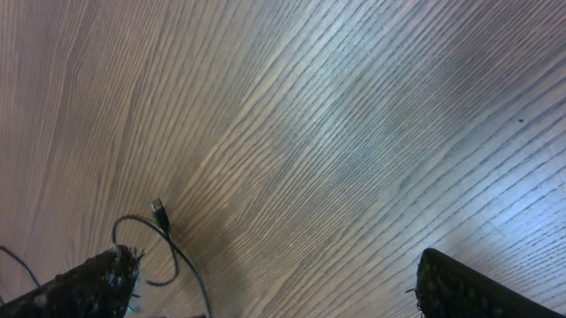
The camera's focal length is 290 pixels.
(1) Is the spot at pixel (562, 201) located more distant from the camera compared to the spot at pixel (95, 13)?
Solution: no
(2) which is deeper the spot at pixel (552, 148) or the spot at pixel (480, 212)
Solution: the spot at pixel (480, 212)
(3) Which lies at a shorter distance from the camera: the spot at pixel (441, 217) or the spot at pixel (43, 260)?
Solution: the spot at pixel (441, 217)
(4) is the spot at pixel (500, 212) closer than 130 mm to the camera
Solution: no
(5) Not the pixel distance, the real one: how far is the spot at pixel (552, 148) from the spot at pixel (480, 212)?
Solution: 70 mm
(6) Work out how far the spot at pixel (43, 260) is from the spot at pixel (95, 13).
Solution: 515 mm
